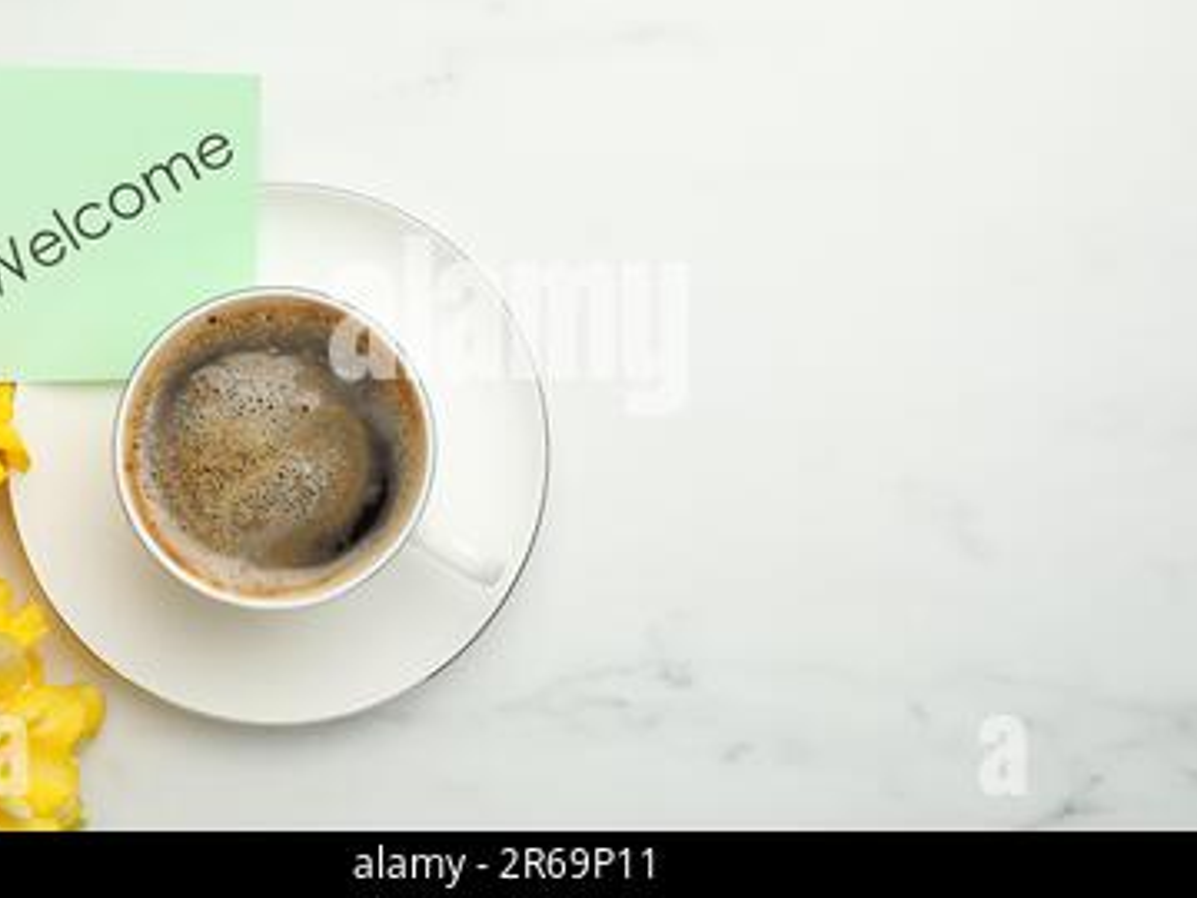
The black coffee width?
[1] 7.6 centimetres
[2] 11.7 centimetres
1

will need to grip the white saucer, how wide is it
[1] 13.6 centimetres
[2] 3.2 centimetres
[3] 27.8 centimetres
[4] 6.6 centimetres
1

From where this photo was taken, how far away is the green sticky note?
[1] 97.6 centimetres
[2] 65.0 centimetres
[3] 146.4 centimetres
2

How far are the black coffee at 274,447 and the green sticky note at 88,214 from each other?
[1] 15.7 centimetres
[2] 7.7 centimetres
2

